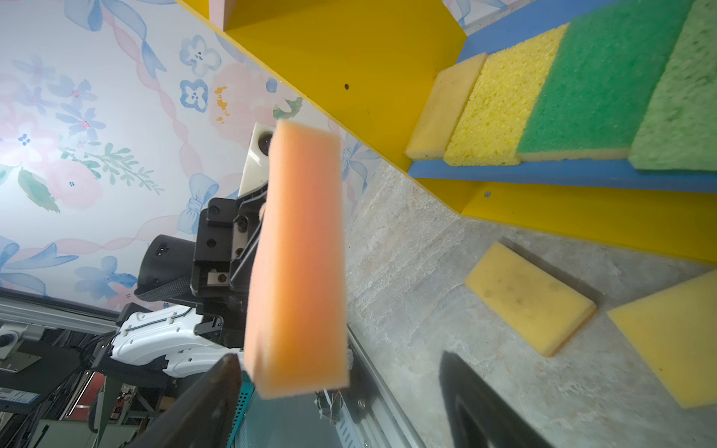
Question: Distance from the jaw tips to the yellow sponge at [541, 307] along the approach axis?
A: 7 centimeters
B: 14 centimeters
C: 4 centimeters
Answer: B

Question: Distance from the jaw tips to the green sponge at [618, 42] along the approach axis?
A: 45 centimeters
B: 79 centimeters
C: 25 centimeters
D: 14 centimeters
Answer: D

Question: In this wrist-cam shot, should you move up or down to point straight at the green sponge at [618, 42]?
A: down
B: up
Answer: B

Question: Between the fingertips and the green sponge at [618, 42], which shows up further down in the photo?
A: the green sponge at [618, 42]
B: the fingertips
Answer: B

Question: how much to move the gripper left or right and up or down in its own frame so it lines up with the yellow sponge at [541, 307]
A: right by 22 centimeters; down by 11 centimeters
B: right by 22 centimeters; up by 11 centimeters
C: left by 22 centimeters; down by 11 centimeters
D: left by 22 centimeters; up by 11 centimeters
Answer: A

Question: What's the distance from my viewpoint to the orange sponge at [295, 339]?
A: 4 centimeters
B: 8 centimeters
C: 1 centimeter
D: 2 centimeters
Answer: B

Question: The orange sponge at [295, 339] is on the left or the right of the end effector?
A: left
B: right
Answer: A

